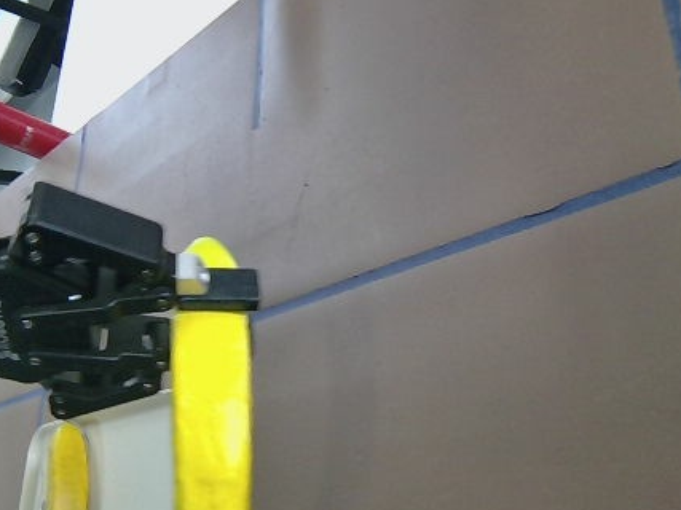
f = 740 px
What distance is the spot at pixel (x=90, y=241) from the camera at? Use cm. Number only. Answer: 28.6
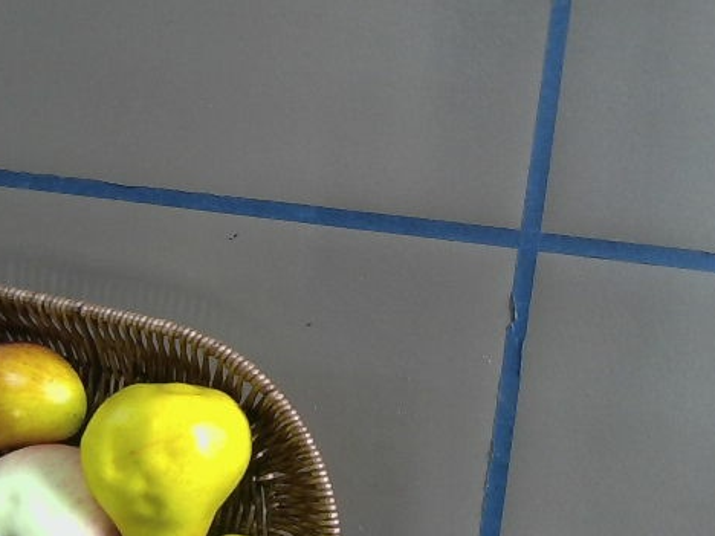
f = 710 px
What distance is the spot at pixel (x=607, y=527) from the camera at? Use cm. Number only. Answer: 35.1
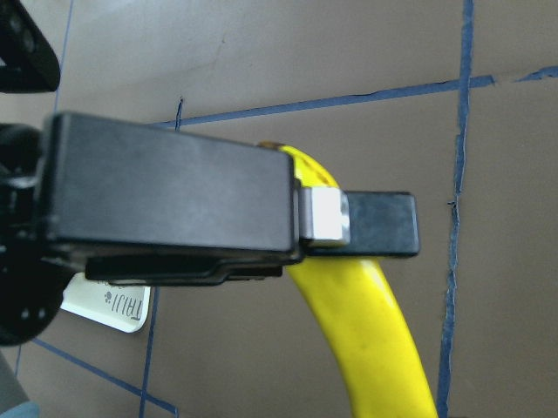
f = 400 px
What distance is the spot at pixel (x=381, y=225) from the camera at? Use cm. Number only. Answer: 10.4
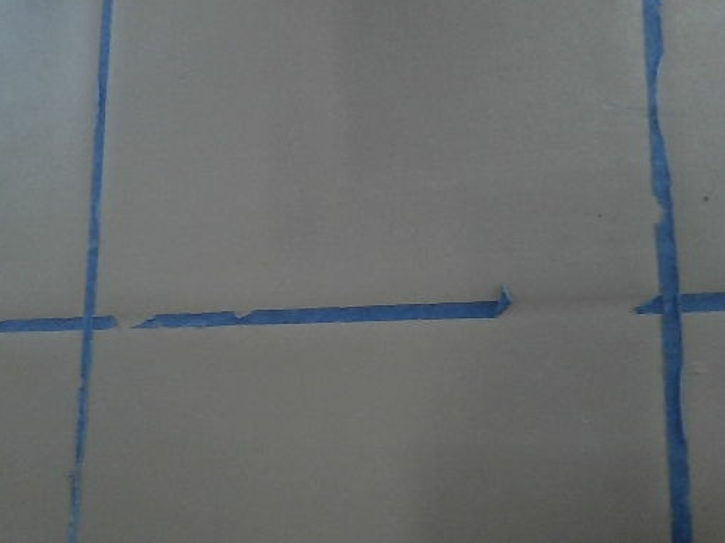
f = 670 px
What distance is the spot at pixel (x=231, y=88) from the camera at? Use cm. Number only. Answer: 48.8
